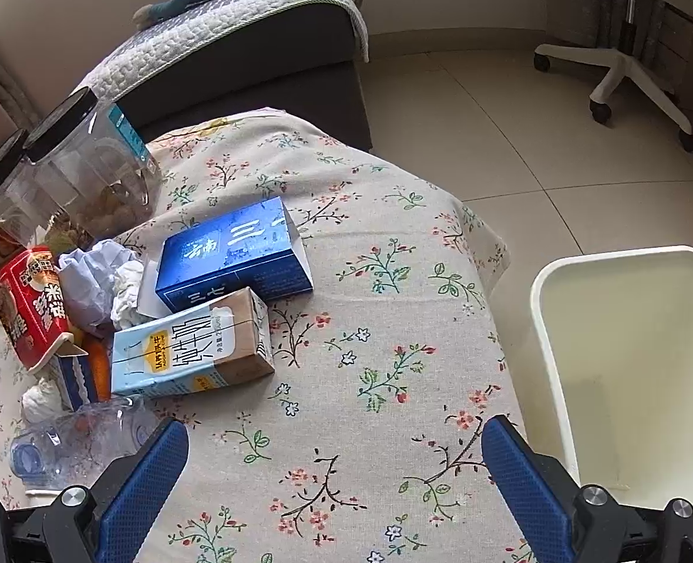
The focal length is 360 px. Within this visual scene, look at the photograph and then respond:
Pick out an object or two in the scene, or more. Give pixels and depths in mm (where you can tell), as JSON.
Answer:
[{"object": "milk carton", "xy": [189, 348], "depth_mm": 209}, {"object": "office chair", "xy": [627, 36]}, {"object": "white trash bin", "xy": [654, 371]}]

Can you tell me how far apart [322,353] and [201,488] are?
119mm

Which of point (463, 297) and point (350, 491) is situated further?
point (463, 297)

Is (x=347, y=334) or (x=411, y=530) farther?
(x=347, y=334)

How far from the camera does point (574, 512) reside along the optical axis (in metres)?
0.058

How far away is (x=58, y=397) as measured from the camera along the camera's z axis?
8.03 inches

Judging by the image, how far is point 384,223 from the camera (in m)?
0.275

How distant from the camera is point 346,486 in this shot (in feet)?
0.580

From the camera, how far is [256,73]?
19.68 inches

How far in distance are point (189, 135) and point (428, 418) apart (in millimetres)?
424

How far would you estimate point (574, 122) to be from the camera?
0.722 meters

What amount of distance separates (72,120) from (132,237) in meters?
0.137

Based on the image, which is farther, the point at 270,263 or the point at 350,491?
the point at 270,263

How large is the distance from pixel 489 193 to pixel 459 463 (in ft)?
1.845

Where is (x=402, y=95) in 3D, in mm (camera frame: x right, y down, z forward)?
(150, -501, 872)

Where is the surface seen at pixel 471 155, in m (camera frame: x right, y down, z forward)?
(0.259, -0.267, 0.692)

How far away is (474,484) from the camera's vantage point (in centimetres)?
16.4

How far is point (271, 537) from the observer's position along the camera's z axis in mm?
165
